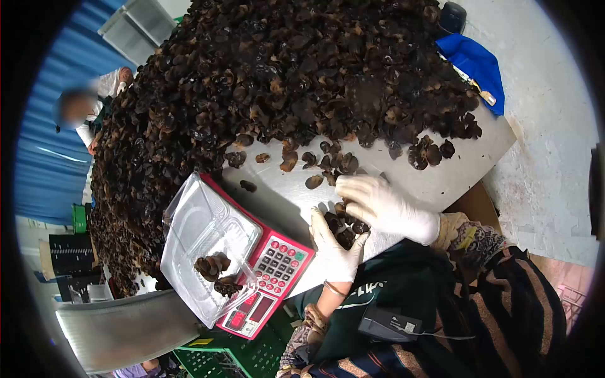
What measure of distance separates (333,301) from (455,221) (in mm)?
260

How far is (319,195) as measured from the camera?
15.72 inches

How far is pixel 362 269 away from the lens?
1.296 ft

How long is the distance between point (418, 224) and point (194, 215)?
42.9cm

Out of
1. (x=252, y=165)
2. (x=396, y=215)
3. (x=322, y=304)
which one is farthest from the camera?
(x=252, y=165)

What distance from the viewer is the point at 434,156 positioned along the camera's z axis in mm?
330

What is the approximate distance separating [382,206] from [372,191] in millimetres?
29

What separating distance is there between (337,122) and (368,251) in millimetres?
267

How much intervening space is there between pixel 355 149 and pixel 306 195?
0.141 m

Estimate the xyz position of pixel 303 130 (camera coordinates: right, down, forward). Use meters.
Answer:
(-0.011, -0.132, 0.407)

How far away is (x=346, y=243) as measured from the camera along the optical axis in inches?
13.90

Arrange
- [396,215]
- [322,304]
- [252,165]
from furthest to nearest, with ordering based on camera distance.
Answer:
[252,165] → [322,304] → [396,215]

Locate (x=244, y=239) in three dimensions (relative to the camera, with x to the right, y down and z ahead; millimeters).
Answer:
(-111, 83, 315)

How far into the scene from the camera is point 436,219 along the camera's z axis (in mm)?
269

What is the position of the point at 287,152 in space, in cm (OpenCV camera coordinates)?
(-4.5, -8.6, 41.8)

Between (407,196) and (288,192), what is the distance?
254 mm

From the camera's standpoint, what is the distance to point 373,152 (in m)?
0.377

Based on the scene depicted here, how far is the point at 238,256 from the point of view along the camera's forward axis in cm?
31.3

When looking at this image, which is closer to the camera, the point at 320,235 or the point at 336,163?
the point at 320,235

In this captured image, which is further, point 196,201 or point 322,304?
point 196,201

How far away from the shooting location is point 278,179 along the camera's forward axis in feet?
1.411

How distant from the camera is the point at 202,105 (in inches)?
14.89
